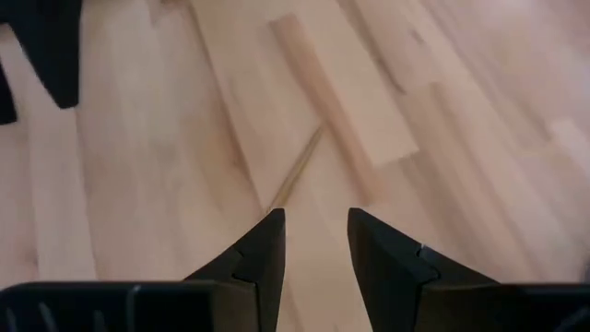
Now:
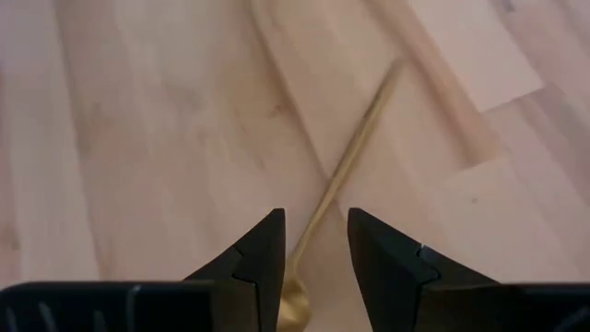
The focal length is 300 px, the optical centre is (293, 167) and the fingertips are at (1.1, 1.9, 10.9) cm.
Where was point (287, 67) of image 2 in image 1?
[240, 131]
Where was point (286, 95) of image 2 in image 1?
[239, 152]
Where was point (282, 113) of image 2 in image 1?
[235, 167]
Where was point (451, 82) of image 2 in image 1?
[356, 145]
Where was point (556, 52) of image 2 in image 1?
[428, 126]
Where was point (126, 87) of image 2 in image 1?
[123, 143]
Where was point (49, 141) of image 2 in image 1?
[62, 185]
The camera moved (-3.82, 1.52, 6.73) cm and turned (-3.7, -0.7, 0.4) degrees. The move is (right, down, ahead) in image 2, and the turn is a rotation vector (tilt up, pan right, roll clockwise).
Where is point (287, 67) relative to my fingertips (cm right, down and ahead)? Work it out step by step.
Same point in image 1: (240, 131)
Lens distortion: small
Without the rotation = (240, 131) rotated by (3.7, 0.7, -0.4) degrees = (243, 112)
Shift in y = 112 - 67 = 45 px
Pixels from centre = 112 - 167 = -55 px
Depth = (focal length · move down - pixels from centre · move ahead) / shift = (300 · 1.52 - (-55) · 6.73) / 45 = (456 - (-370.15)) / 45 = 826.15 / 45 = 18.4 cm
Right of the camera = (x - centre x) · depth / focal length = (287 - 293) · 18.4 / 300 = -0.4 cm
Down from the camera = (y - centre y) · depth / focal length = (67 - 167) · 18.4 / 300 = -6.1 cm
Offset = (right, down, depth) - fingertips = (-0.4, -6.1, 18.4) - (1.1, 1.9, 10.9) = (-1.5, -8.0, 7.5) cm
Between the fingers? no
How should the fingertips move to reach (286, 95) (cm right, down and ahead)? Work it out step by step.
Same point in image 1: (239, 152)
Lens distortion: small
Without the rotation = (239, 152) rotated by (3.7, 0.7, -0.4) degrees = (242, 133)
Shift in x = 242 - 286 = -44 px
Pixels from centre = 242 - 293 = -51 px
Depth = (focal length · move right - pixels from centre · move ahead) / shift = (300 · (-3.82) - (-51) · 6.73) / (-44) = (-1146 - (-343.23)) / (-44) = -802.77 / (-44) = 18.2 cm
Right of the camera = (x - centre x) · depth / focal length = (286 - 293) · 18.2 / 300 = -0.4 cm
Down from the camera = (y - centre y) · depth / focal length = (95 - 167) · 18.2 / 300 = -4.4 cm
Offset = (right, down, depth) - fingertips = (-0.4, -4.4, 18.2) - (1.1, 1.9, 10.9) = (-1.5, -6.3, 7.3) cm
Between the fingers? no
